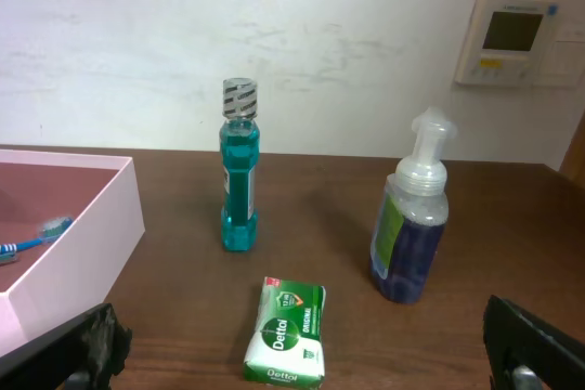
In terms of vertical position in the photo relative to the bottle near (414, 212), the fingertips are further down.
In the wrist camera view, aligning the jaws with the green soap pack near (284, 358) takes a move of 0.1 inches to the left and 5.2 inches down.
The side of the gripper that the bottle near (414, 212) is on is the right.
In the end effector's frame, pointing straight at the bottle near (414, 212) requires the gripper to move down.
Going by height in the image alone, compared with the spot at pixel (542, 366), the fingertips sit higher.
